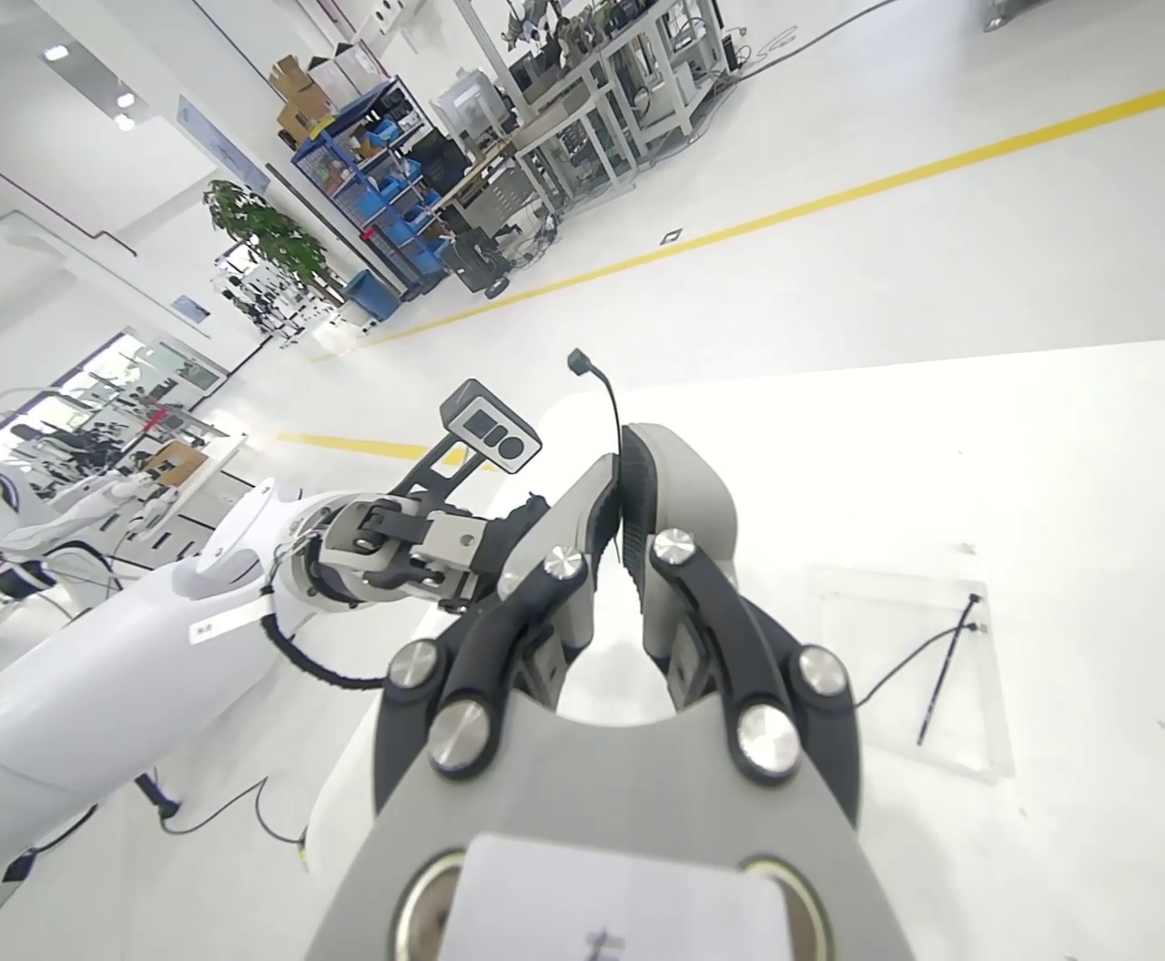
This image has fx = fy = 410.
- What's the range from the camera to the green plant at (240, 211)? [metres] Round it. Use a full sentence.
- The distance between the camera and the green plant at (240, 211) comes out to 4.2 m.
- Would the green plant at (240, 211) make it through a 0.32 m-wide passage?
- No.
